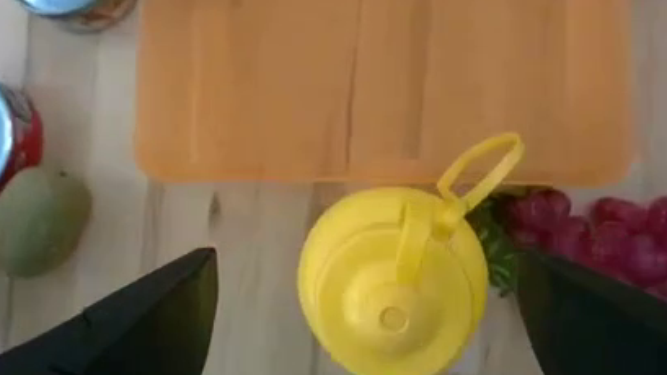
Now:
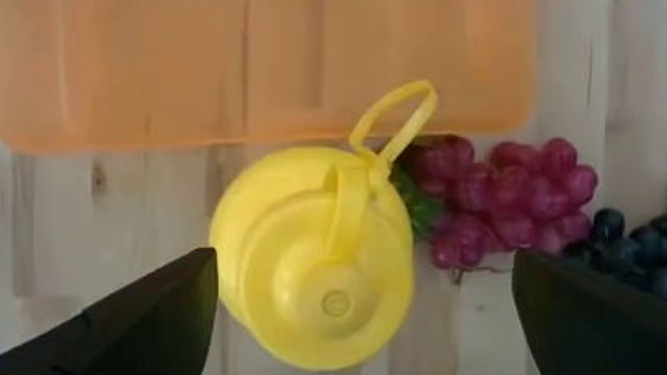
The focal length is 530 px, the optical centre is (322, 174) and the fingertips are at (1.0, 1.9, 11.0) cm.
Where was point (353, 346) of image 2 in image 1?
[414, 364]
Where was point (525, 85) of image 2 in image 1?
[630, 142]
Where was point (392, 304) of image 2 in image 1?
[453, 330]
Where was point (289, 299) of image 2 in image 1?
[356, 317]
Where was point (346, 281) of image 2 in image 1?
[402, 299]
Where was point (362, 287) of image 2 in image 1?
[419, 307]
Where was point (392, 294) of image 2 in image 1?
[453, 321]
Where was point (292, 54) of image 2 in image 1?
[394, 106]
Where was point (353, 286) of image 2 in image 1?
[409, 304]
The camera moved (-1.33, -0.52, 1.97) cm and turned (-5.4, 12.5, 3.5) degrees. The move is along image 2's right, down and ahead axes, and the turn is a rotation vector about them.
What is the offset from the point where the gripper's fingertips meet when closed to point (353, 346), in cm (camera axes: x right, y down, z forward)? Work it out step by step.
Match in image 1: (414, 364)
Lens distortion: small
With the camera's turn undone = (414, 364) rotated by (5.4, -12.5, -3.5) degrees = (306, 305)
Shift in x = 306 - 353 = -47 px
Pixels from centre = 306 - 322 = -16 px
Depth = (focal length · move right - pixels from centre · move ahead) / shift = (530 · (-1.33) - (-16) · 1.97) / (-47) = (-704.9 - (-31.52)) / (-47) = -673.38 / (-47) = 14.3 cm
Right of the camera = (x - centre x) · depth / focal length = (353 - 322) · 14.3 / 530 = 0.8 cm
Down from the camera = (y - centre y) · depth / focal length = (346 - 174) · 14.3 / 530 = 4.6 cm
From the fingertips = (right, down, depth) - fingertips = (0.8, 4.6, 14.3) - (1.0, 1.9, 11.0) = (-0.2, 2.7, 3.3) cm
Between the fingers? no
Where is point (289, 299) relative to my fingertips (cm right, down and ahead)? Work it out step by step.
Match in image 1: (356, 317)
Lens distortion: small
With the camera's turn undone = (356, 317) rotated by (5.4, -12.5, -3.5) degrees = (247, 267)
Shift in x = 247 - 289 = -42 px
Pixels from centre = 247 - 322 = -75 px
Depth = (focal length · move right - pixels from centre · move ahead) / shift = (530 · (-1.33) - (-75) · 1.97) / (-42) = (-704.9 - (-147.75)) / (-42) = -557.15 / (-42) = 13.3 cm
Right of the camera = (x - centre x) · depth / focal length = (289 - 322) · 13.3 / 530 = -0.8 cm
Down from the camera = (y - centre y) · depth / focal length = (299 - 174) · 13.3 / 530 = 3.1 cm
From the fingertips = (right, down, depth) - fingertips = (-0.8, 3.1, 13.3) - (1.0, 1.9, 11.0) = (-1.8, 1.2, 2.3) cm
Between the fingers? no
